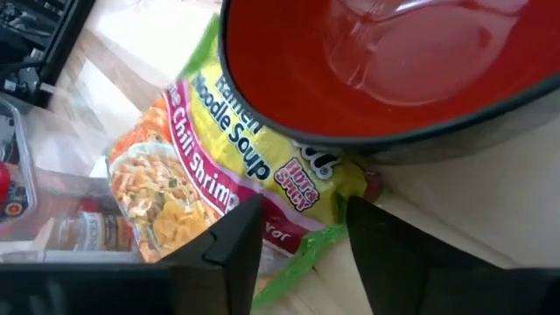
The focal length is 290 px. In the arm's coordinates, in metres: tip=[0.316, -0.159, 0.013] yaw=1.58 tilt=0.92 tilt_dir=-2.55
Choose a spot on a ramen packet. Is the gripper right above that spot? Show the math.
Ramen packet: pixel (199, 157)
Going straight down, the gripper lands at: (307, 207)
Error right in the image: about -0.047 m
Error up in the image: about 0.025 m
Image right, in the arm's axes = (cos(yaw), sin(yaw)) = (cos(1.58), sin(1.58)) = (-0.009, 1.000)
Image up, in the arm's axes = (-sin(yaw), cos(yaw)) = (-1.000, -0.009)
Move = error right * image right + error up * image up = -0.047 * (-0.009, 1.000) + 0.025 * (-1.000, -0.009) = (-0.025, -0.047) m
Goal = tip + move = (0.316, -0.159) + (-0.025, -0.047) = (0.291, -0.206) m
Length of the move = sqrt((-0.025)^2 + (-0.047)^2) = 0.053 m
Lined up (within 0.02 m)? 0.053 >= 0.02, so no
